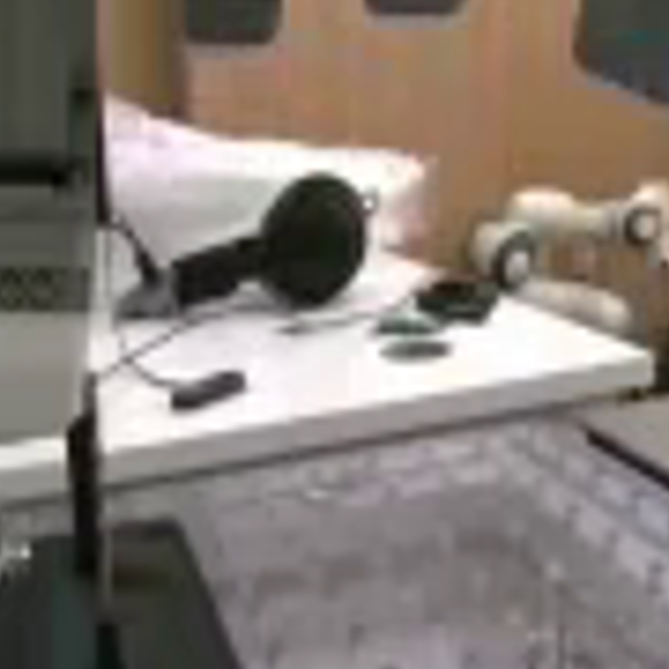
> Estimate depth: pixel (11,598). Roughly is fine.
approximately 1 ft
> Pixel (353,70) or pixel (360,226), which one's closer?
pixel (360,226)
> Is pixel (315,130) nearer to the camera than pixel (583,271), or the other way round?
pixel (315,130)
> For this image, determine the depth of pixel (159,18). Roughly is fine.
approximately 9 ft
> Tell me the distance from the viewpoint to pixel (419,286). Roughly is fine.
approximately 4 ft
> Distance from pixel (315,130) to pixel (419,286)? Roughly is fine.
approximately 5 ft
